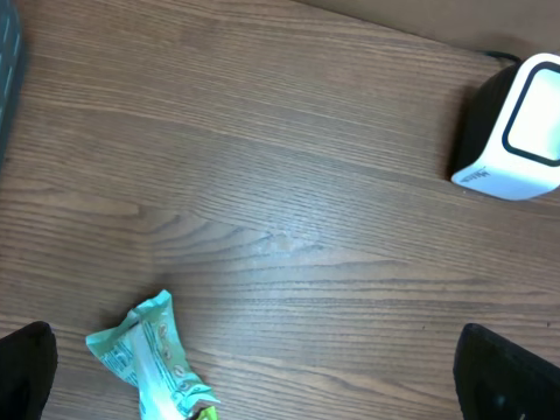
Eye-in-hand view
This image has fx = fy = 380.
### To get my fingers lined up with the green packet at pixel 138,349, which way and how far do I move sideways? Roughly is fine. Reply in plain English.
9cm left.

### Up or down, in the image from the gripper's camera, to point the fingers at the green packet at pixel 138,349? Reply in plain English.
Should be down.

